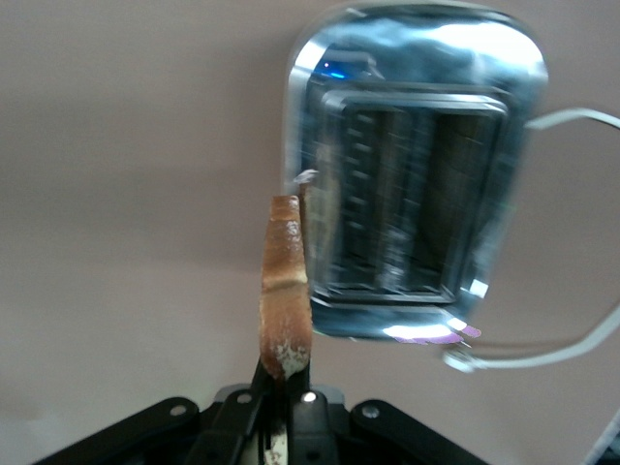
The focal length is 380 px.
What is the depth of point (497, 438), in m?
0.66
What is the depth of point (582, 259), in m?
0.48
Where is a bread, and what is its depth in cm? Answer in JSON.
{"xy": [285, 329], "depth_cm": 12.8}
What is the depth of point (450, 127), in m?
0.26
